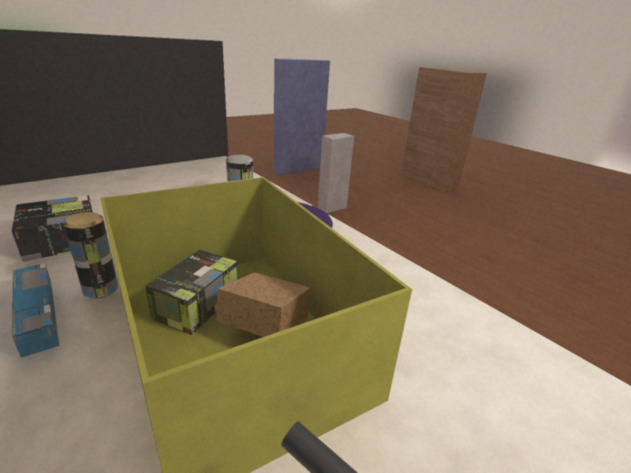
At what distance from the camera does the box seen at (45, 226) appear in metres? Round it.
Estimated at 0.69m.

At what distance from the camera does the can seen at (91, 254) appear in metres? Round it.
Estimated at 0.57m.

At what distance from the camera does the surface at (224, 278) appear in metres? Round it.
Estimated at 0.59m.

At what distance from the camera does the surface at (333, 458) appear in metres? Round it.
Estimated at 0.28m.

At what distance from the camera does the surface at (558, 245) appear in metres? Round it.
Estimated at 2.24m.

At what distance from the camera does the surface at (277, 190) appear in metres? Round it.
Estimated at 0.62m.

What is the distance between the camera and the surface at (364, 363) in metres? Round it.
It's about 0.40m away.

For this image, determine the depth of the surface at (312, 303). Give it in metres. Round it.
Around 0.59m.

